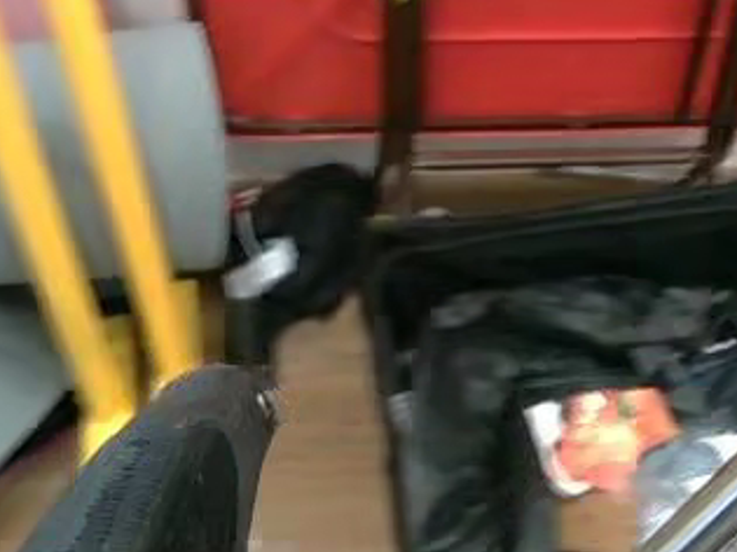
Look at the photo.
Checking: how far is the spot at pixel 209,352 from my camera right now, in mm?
around 1129 mm
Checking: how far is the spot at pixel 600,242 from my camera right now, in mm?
around 885 mm
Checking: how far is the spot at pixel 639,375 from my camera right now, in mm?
around 867 mm
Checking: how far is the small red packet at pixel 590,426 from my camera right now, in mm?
around 855 mm
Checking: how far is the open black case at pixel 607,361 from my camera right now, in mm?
around 880 mm
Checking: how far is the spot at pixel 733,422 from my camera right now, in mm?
around 866 mm
